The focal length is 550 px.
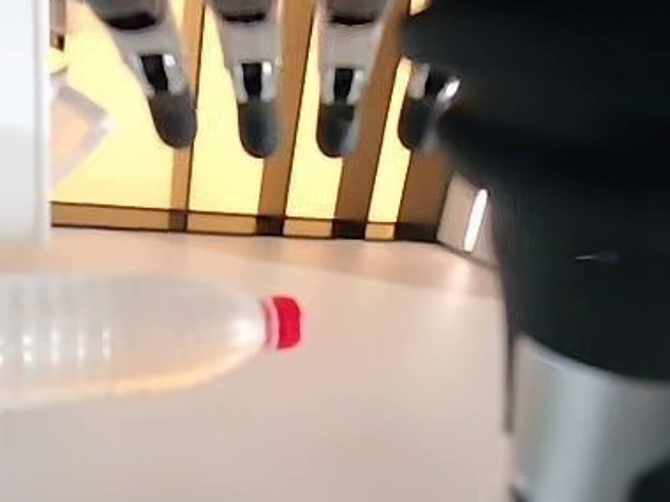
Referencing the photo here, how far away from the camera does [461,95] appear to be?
65 millimetres

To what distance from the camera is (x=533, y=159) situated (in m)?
0.054

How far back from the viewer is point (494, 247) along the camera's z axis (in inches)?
2.79

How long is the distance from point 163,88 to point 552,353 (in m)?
0.144

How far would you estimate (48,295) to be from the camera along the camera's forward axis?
23.4 cm

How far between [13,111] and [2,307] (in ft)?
0.652

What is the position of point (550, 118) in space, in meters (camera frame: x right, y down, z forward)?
(0.020, -0.012, 0.053)

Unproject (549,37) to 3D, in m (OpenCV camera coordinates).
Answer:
(0.018, -0.017, 0.048)

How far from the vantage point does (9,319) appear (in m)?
0.221

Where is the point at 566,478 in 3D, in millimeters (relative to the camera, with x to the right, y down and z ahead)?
(28, 28, 66)

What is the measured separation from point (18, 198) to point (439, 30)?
0.403 m

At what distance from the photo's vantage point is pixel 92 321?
0.759ft

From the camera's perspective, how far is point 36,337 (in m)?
0.222

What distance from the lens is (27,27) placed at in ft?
1.177

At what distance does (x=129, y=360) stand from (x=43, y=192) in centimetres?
21.9

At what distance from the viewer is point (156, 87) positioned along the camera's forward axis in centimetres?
16.9

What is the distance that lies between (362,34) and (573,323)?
0.108 meters
